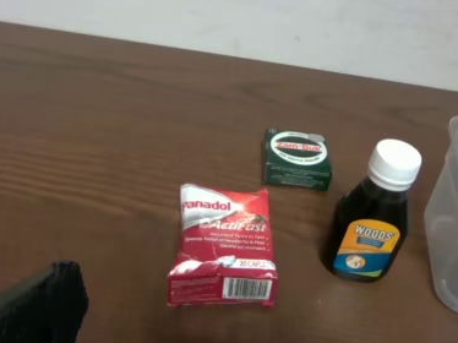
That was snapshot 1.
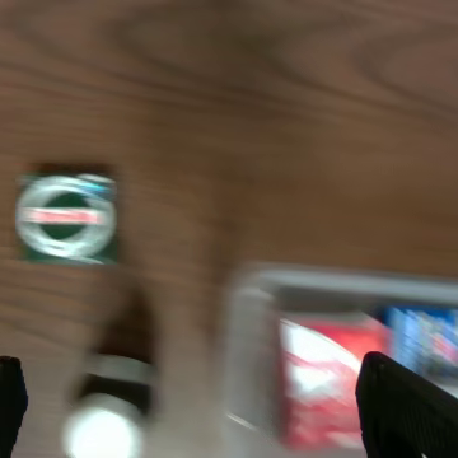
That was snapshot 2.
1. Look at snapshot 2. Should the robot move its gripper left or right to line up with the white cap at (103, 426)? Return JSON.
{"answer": "left"}
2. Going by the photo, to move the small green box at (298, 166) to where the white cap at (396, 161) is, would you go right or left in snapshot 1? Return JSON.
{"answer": "right"}
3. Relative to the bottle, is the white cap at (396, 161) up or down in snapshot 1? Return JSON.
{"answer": "up"}
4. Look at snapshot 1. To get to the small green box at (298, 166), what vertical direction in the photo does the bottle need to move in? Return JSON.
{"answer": "up"}
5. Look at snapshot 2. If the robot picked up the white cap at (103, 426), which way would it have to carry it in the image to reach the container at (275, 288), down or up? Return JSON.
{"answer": "up"}
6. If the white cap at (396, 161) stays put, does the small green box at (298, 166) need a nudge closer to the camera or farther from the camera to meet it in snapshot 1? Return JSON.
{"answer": "closer"}
